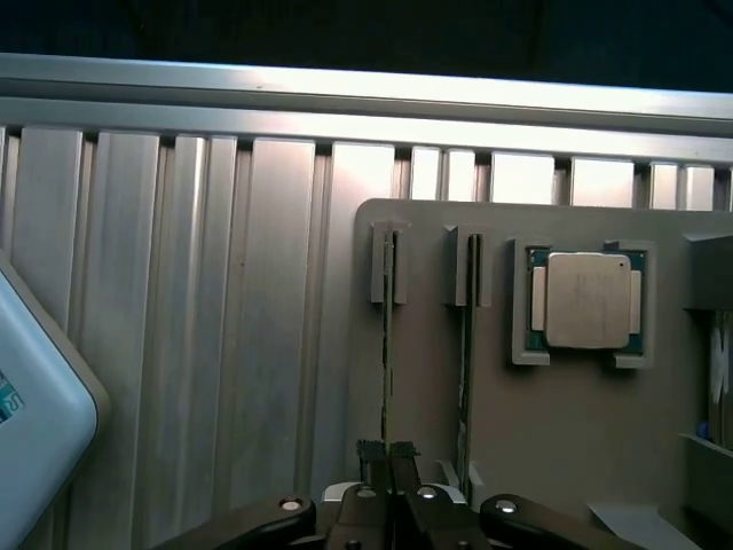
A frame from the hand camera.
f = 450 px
[request] Depth estimate for the CPU at (x=589, y=301), please. (Unit: millimetres) Leave out the unit.
[reply] 201
[request] Which is the more faraway one, the grey holder at (x=572, y=447) or the spot at pixel (x=103, y=41)?
[reply] spot at pixel (x=103, y=41)
[request] camera distance: the spot at pixel (x=551, y=182) less than the spot at pixel (x=620, y=65)?
[reply] Yes.
[request] Checking: how far is the slatted table at (x=195, y=298) from my camera right now (millimetres)? Leave out the unit.
[reply] 225
[request] From the camera, how far is the spot at pixel (x=614, y=300) (millimetres)? Leave out the unit.
[reply] 200
[request] Which one is deeper in the image, the spot at pixel (x=204, y=189) or the spot at pixel (x=347, y=37)?
[reply] spot at pixel (x=347, y=37)
[request] Now find how far the slatted table at (x=195, y=298) is from the spot at pixel (x=299, y=265). (Unit: millimetres) Leave out the unit.
[reply] 55
